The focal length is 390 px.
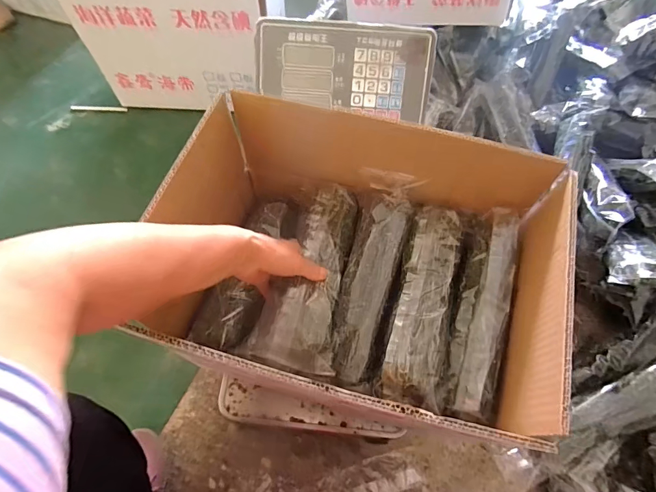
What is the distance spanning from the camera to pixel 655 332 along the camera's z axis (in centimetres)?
64.9

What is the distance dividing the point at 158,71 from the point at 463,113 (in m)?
0.737

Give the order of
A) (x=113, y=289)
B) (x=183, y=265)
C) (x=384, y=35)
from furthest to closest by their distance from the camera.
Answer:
(x=384, y=35) > (x=183, y=265) > (x=113, y=289)

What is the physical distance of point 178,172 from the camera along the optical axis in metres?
0.408

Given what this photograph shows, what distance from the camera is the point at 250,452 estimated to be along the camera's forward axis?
0.649m

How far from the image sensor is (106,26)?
31.95 inches

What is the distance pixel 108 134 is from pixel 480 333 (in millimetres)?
991

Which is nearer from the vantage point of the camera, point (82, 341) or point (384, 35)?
point (384, 35)

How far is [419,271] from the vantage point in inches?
18.60

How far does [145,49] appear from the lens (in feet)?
2.812

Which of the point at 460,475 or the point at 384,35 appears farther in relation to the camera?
the point at 460,475

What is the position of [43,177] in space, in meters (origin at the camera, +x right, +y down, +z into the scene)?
(-0.678, -0.163, 0.919)

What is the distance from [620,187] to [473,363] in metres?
0.563

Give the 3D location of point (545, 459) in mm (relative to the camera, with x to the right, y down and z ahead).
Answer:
(338, 332, 600)

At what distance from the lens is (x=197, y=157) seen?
1.437 feet

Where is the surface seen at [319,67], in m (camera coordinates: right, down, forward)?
(-0.011, -0.249, 0.538)

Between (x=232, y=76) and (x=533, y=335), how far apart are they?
0.838m

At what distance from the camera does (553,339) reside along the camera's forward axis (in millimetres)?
347

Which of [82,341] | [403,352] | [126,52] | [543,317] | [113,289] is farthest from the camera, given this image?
[126,52]

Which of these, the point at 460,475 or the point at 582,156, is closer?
the point at 460,475

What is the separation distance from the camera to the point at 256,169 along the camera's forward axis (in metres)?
0.569

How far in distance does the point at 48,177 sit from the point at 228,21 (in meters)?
0.564

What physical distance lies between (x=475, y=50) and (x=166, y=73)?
31.75 inches
